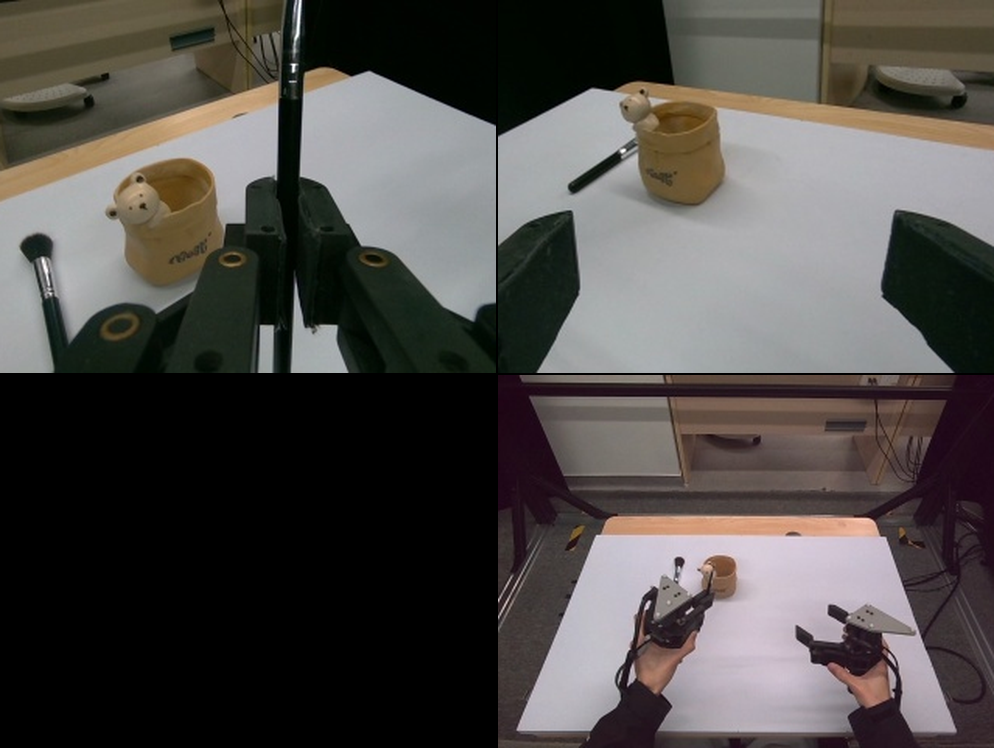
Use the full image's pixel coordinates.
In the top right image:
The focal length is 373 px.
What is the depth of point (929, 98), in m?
1.76
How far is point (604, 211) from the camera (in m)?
0.37
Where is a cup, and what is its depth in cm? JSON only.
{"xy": [681, 155], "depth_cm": 32.3}
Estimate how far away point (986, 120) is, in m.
1.52
